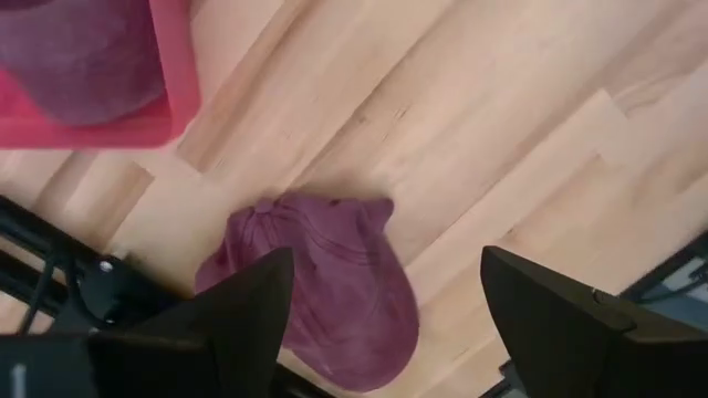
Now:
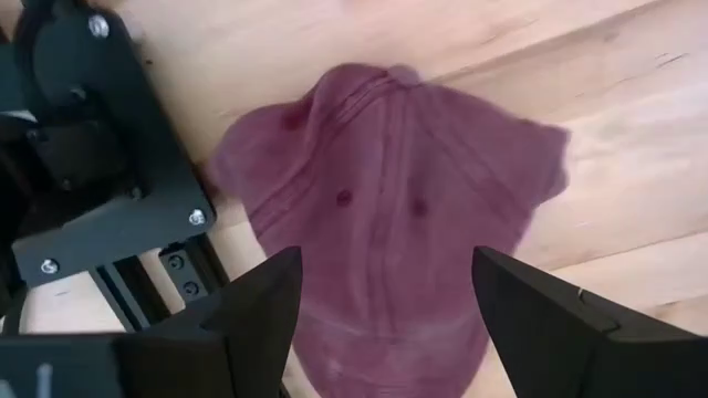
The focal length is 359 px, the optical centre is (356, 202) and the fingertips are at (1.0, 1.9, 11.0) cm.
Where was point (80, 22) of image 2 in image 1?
[96, 269]
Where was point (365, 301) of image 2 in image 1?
[308, 332]
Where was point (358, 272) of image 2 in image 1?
[299, 320]
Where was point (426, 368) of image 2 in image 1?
[371, 346]
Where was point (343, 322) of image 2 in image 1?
[306, 347]
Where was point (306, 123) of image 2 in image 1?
[228, 261]
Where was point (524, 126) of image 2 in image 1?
[332, 206]
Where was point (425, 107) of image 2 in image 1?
[281, 219]
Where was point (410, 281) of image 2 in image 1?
[328, 310]
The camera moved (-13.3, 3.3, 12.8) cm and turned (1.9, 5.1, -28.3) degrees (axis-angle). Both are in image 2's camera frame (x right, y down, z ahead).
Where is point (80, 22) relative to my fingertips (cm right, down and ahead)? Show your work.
Match in image 1: (96, 269)
Lens distortion: small
With the camera's turn undone = (96, 269) rotated by (-1.9, -5.1, 28.3) degrees = (41, 137)
Disparity in y = 137 − 22 = 115 px
Pixels from centre = 137 − 202 = -65 px
Depth = (focal length × move down − pixels from centre × move ahead) ÷ disparity = (359 × 3.3 − (-65) × 12.8) ÷ 115 = (1184.7 − (-832)) ÷ 115 = 2016.7 ÷ 115 = 17.5 cm
Right of the camera ≈ -13.7 cm
Down from the camera ≈ -8.9 cm
Offset = (right, down, depth) − fingertips = (-13.7, -8.9, 17.5) − (1.0, 1.9, 11.0) = (-14.7, -10.8, 6.5) cm
Between the fingers? no
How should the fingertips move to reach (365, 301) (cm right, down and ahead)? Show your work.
Match in image 1: (308, 332)
Lens distortion: small
With the camera's turn undone = (308, 332) rotated by (-1.9, -5.1, 28.3) degrees = (214, 301)
Disparity in x = 214 − 365 = -151 px
Pixels from centre = 214 − 356 = -142 px
Depth = (focal length × move right − pixels from centre × move ahead) ÷ disparity = (359 × (-13.3) − (-142) × 12.8) ÷ (-151) = (-4774.7 − (-1817.6)) ÷ (-151) = -2957.1 ÷ (-151) = 19.6 cm
Right of the camera = (x − centre x) × depth ÷ focal length = (365 − 356) × 19.6 ÷ 359 = 0.5 cm
Down from the camera = (y − centre y) × depth ÷ focal length = (301 − 202) × 19.6 ÷ 359 = 5.4 cm
Offset = (right, down, depth) − fingertips = (0.5, 5.4, 19.6) − (1.0, 1.9, 11.0) = (-0.5, 3.5, 8.6) cm
Between the fingers? no
